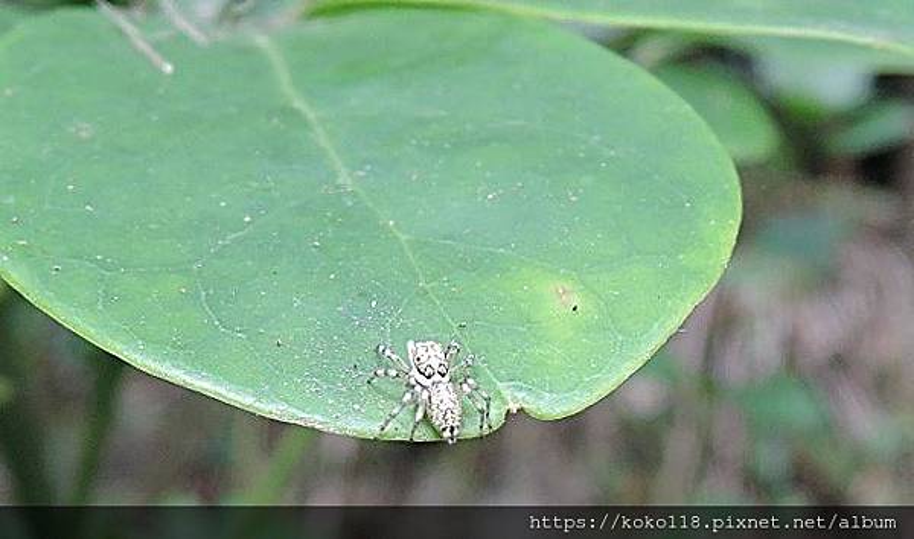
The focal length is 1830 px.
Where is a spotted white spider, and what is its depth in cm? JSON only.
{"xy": [434, 387], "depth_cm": 12.1}
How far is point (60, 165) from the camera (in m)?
0.137
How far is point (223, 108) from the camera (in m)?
0.148
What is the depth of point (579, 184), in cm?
13.8
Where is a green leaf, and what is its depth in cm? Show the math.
Position in the image: (725, 108)
Edges: (663, 66), (774, 151)
Size in the image = √((774 − 663)² + (151 − 66)²) = 140 px
Real size ≈ 1.8 cm
Distance = focal length × real size ÷ size in the image = 1830 × 1.8 ÷ 140 = 23.5 cm
